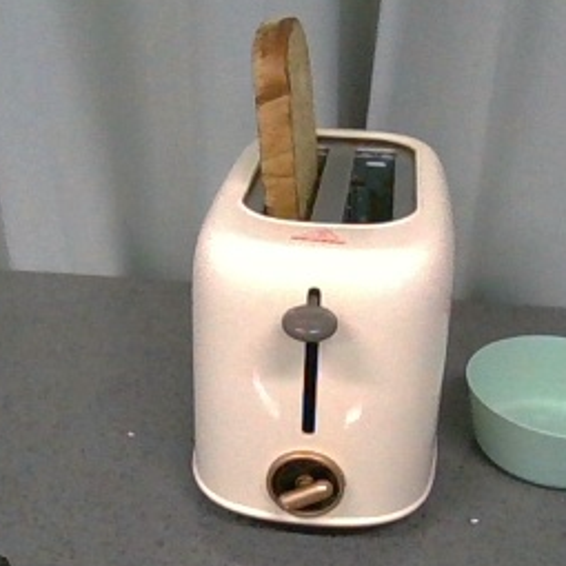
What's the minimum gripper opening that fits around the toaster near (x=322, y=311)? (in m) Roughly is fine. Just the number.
0.12
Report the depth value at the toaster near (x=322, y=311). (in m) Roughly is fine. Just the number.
0.39
